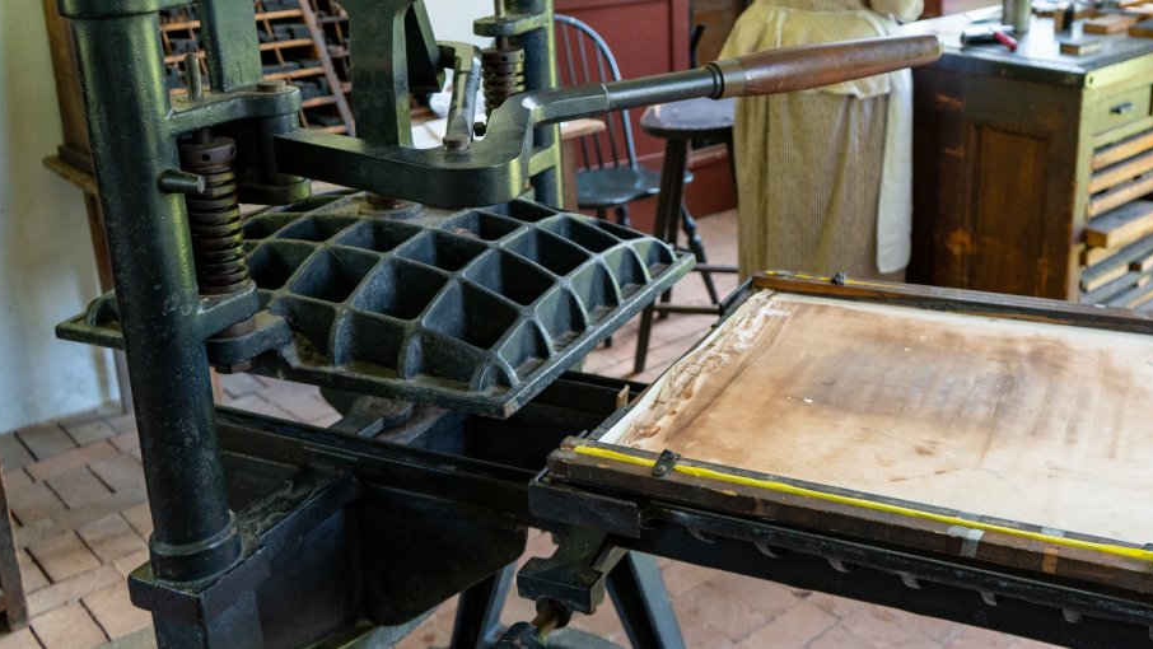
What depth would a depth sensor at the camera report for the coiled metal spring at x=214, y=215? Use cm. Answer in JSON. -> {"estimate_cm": 246}
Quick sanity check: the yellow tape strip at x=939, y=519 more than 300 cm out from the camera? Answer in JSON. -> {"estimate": false}
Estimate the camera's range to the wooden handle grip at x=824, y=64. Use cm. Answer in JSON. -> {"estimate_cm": 277}
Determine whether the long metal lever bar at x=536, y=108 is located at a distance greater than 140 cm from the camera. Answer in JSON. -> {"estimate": true}
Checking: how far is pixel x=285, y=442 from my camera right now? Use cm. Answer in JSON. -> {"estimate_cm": 291}
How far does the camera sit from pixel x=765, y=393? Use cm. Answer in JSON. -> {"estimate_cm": 288}
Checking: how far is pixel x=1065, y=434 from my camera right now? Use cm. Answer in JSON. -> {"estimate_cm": 275}
